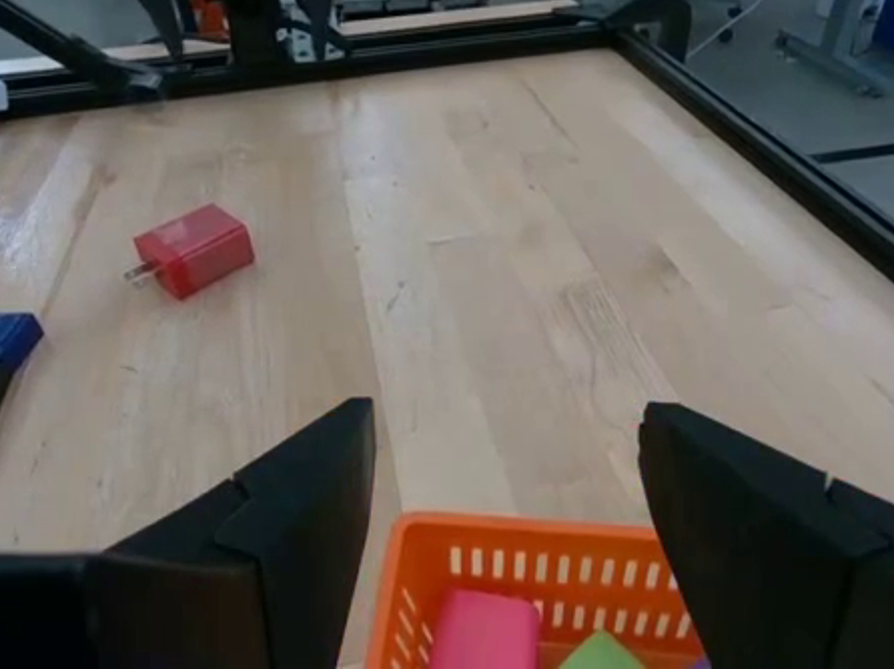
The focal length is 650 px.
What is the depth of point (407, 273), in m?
0.400
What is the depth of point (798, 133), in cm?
234.6
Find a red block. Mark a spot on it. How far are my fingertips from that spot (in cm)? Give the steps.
Where the fingertips would meet: pixel (505, 423), depth: about 10.9 cm
Red block: pixel (195, 247), depth: about 38.6 cm
Ahead = object depth - fingertip depth = 38.6 - 10.9 = 27.7 cm
Right of the fingertips: about -15.8 cm
Down from the fingertips: about -5.8 cm
Straight-line distance = sqrt(ahead^2 + right^2 + down^2) = sqrt(27.7^2 + (-15.8)^2 + (-5.8)^2) = 32.4 cm
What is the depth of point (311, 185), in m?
0.489
